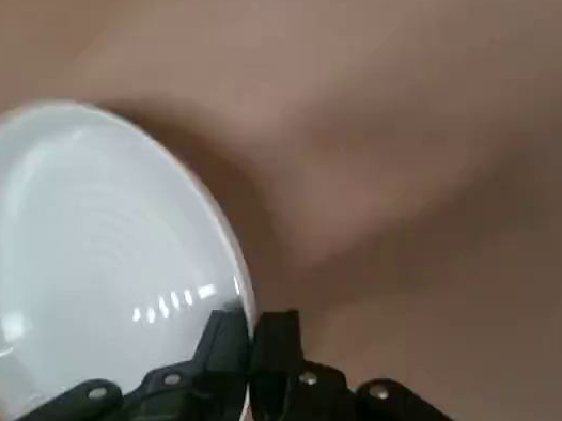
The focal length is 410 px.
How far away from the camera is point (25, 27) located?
20.6cm

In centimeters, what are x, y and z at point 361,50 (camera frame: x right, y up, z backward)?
(3.6, 7.2, -18.3)

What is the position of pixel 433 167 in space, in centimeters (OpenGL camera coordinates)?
(7.0, 2.0, -19.0)

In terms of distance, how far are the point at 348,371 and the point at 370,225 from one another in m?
0.081

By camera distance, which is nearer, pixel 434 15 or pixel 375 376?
pixel 434 15

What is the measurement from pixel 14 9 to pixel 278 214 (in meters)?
0.169

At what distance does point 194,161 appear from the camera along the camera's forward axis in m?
0.207

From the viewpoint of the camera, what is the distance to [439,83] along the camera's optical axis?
7.14 inches

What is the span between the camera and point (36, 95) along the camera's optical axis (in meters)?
0.214

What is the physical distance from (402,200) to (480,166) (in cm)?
3.8

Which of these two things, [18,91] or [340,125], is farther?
[18,91]

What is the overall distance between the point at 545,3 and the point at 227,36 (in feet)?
0.447

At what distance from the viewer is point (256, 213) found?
20.8 centimetres

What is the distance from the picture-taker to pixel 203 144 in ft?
0.671

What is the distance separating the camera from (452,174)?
0.189 meters

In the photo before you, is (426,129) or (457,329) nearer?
(426,129)

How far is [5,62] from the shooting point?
21.2cm

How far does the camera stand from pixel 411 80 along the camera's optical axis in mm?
183

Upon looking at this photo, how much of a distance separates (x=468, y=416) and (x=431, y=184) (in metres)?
0.126

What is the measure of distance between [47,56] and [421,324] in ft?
0.768

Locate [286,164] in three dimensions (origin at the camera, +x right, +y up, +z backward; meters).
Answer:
(0.003, 0.023, -0.201)
